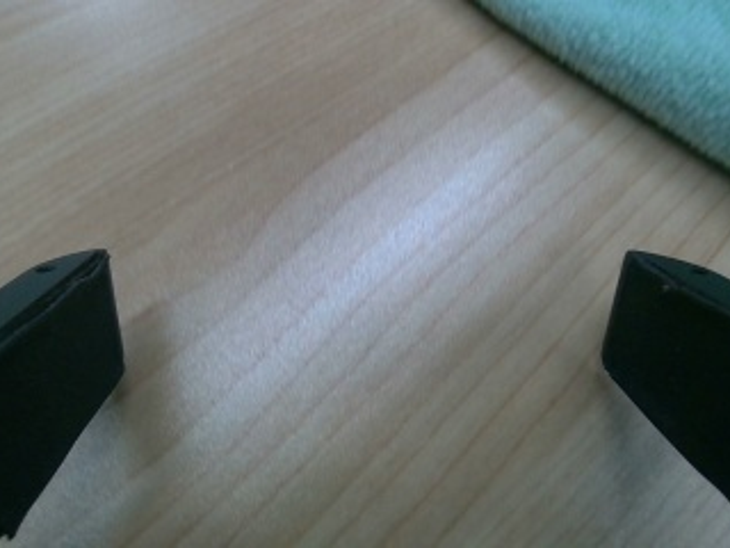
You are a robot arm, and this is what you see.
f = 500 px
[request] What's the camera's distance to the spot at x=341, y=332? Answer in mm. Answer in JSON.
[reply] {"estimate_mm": 102}
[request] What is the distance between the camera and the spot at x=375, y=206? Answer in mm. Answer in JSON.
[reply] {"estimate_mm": 113}
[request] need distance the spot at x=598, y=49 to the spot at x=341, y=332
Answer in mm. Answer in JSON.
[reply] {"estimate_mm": 94}
